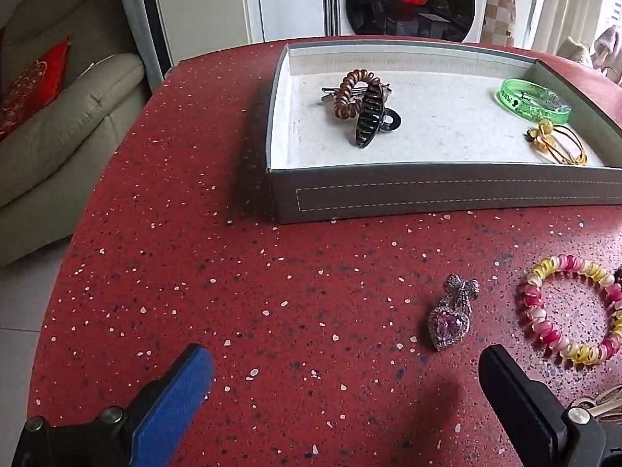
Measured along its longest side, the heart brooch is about 3.1 cm.
